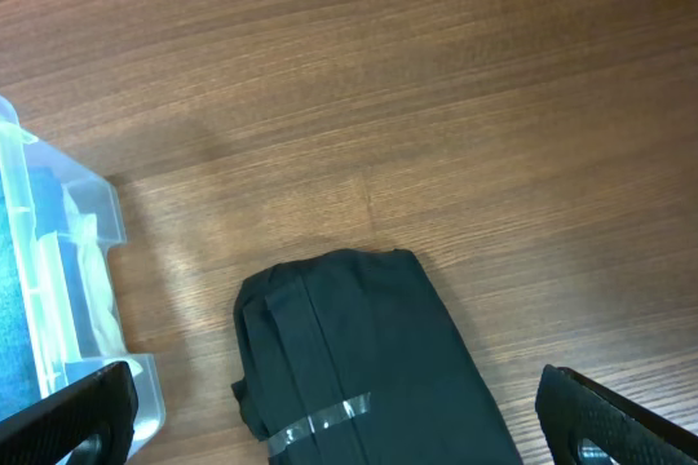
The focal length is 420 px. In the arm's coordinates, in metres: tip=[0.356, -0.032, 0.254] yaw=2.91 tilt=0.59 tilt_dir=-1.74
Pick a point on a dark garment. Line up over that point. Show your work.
Dark garment: pixel (345, 328)
Spot straight below the gripper: (358, 324)
Offset right in the image ≈ -0.010 m
Offset up in the image ≈ -0.002 m
Image right, in the arm's axes = (cos(yaw), sin(yaw)) = (cos(2.91), sin(2.91)) = (-0.973, 0.230)
Image up, in the arm's axes = (-sin(yaw), cos(yaw)) = (-0.230, -0.973)
Move = offset right * image right + offset up * image up = -0.010 * (-0.973, 0.230) + (-0.002) * (-0.230, -0.973) = (0.010, 0.000) m
Target = tip + move = (0.356, -0.032) + (0.010, 0.000) = (0.366, -0.032) m
Length of the move = sqrt(0.010^2 + 0.000^2) = 0.010 m
Lined up to begin with (within 0.02 m)? 0.010 < 0.02, so yes
